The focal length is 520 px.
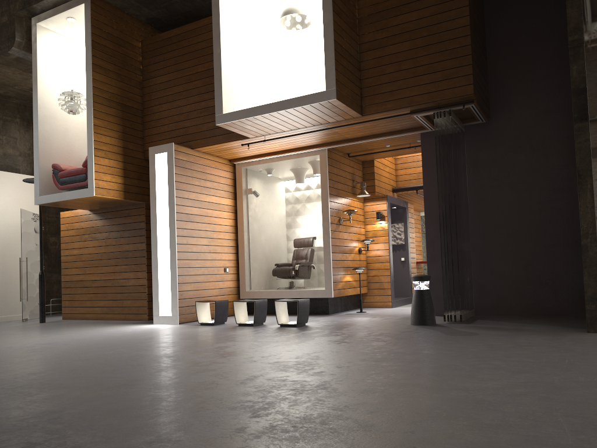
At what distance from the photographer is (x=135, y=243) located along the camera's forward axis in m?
9.89

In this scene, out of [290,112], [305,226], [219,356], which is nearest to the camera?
[219,356]

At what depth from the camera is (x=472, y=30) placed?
7.12 meters

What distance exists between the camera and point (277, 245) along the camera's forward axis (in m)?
11.2

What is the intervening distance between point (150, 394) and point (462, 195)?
565 centimetres

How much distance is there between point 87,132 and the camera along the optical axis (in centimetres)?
884

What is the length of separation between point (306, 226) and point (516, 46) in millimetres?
5369

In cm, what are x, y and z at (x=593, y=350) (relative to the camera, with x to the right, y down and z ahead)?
(260, 88, 454)

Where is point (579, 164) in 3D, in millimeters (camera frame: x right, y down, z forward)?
(3129, -945, 5744)

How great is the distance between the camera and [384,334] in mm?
6234

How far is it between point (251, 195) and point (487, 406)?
813 cm

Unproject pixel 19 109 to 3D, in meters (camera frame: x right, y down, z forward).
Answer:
(-6.63, -3.32, 12.27)

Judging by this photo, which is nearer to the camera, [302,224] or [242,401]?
[242,401]

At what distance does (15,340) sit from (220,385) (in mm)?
4877

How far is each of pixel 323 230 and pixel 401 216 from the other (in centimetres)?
308

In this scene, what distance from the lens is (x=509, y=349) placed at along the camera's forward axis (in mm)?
4786

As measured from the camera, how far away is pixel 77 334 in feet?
25.1

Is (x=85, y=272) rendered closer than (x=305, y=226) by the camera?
Yes

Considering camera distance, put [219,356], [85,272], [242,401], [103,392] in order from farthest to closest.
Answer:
1. [85,272]
2. [219,356]
3. [103,392]
4. [242,401]

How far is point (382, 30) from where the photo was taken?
753 centimetres

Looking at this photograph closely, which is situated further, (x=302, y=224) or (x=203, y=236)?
(x=302, y=224)

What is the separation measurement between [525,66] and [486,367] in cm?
577

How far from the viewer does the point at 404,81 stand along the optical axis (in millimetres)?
7355
